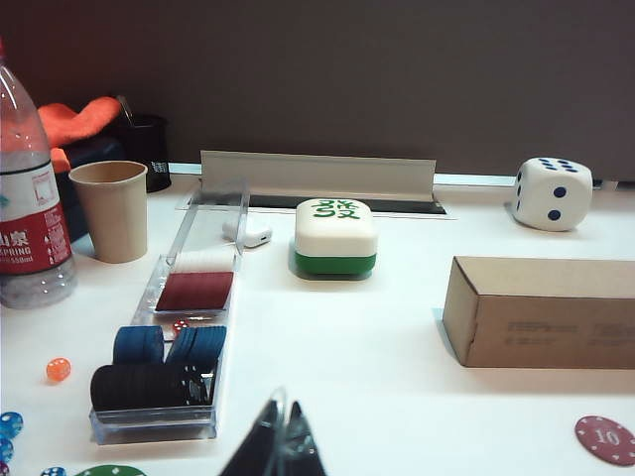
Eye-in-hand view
### Should you shift left or right to be lined up with the box at pixel (x=517, y=311)?
right

### Should you shift left or right to be lined up with the paper cup at pixel (x=109, y=185)?
left

### Should you shift left or right to be lined up with the red chip at pixel (x=600, y=435)?
right

### Please tell me the depth of the red chip at pixel (x=600, y=435) as seen from the camera. Answer in inches.
11.9 inches

### I want to point straight at the red chip at pixel (x=600, y=435). In my camera view, up or down?
down

### Ignoring left-right and up-down, how far ahead of the fingers along the gripper's pointing direction is the box at pixel (x=517, y=311) in inches?
8.2 inches

### how far in front of the tool tip is the paper cup at pixel (x=109, y=185), along the approach
Answer in inches.
13.5 inches

